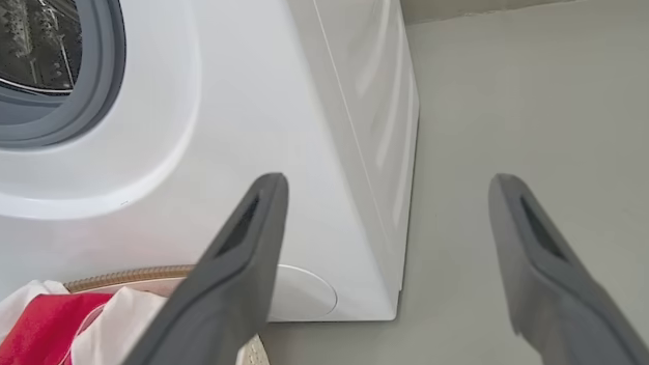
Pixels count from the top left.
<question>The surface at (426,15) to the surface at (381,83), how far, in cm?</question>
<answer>58.8 cm</answer>
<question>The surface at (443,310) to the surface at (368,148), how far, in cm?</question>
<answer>20.6 cm</answer>
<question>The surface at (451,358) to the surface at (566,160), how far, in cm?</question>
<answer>32.5 cm</answer>
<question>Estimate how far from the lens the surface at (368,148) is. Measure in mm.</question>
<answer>507 mm</answer>
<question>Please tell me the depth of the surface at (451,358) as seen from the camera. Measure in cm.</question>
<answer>53.6 cm</answer>
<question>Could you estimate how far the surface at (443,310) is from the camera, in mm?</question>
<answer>577 mm</answer>
